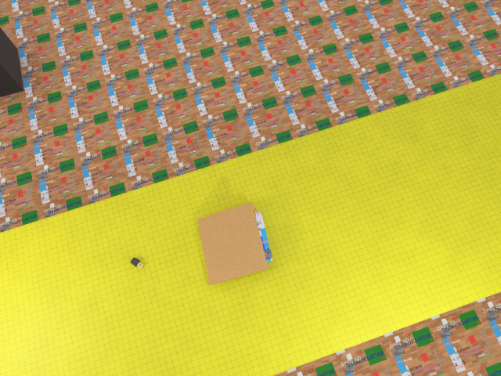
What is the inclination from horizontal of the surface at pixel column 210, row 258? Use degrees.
15 degrees
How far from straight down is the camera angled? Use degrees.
22 degrees
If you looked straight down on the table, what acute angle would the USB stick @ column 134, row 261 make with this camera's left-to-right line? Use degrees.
33 degrees
